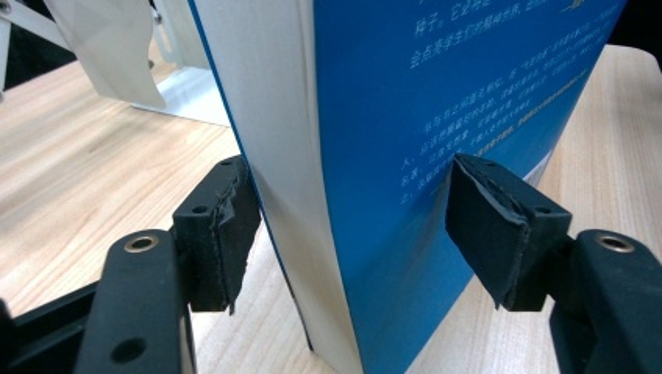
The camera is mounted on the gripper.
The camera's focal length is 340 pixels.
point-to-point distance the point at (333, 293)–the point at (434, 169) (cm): 4.2
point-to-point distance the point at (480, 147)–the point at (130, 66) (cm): 26.9
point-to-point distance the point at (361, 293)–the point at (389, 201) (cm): 2.5
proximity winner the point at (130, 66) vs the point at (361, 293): point at (361, 293)
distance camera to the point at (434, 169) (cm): 9.0
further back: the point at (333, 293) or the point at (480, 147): point at (480, 147)
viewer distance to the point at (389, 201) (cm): 8.0
